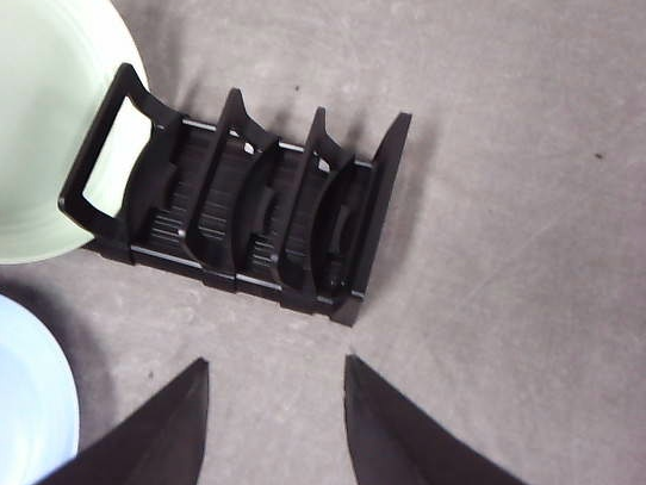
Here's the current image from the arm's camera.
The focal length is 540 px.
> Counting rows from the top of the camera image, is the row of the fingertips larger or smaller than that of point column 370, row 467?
smaller
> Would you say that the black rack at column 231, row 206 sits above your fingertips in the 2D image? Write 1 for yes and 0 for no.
1
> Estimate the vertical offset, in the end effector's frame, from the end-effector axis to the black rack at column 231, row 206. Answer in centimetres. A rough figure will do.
down 3 cm
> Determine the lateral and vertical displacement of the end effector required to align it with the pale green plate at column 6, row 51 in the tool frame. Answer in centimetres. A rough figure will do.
left 17 cm, then up 6 cm
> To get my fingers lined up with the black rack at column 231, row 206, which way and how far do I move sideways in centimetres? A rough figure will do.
left 3 cm
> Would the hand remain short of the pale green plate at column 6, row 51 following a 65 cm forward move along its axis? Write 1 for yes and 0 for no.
0
